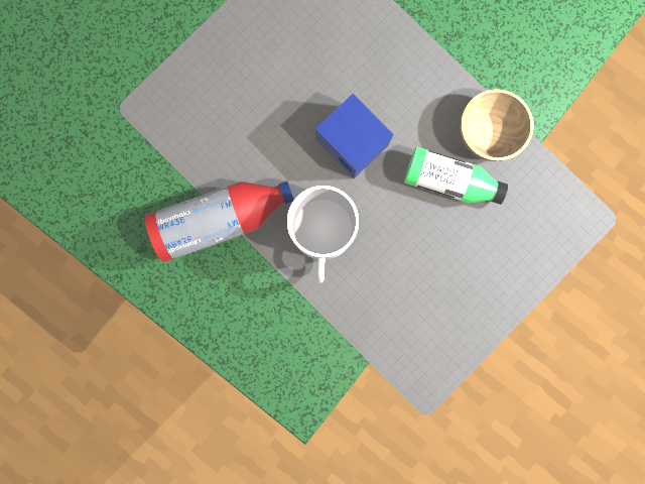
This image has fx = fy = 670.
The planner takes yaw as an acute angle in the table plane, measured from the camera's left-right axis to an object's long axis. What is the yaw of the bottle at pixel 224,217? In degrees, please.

19

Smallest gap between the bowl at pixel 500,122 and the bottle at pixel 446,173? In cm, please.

1

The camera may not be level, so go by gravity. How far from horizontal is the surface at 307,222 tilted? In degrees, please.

0

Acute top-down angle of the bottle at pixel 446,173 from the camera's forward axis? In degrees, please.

73

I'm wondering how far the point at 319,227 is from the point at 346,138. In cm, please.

13

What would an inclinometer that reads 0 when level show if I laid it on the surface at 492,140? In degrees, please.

0

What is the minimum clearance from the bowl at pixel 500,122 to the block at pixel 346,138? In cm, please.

10

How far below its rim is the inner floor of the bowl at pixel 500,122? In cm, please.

5

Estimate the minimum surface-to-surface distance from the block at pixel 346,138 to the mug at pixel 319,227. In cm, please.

4

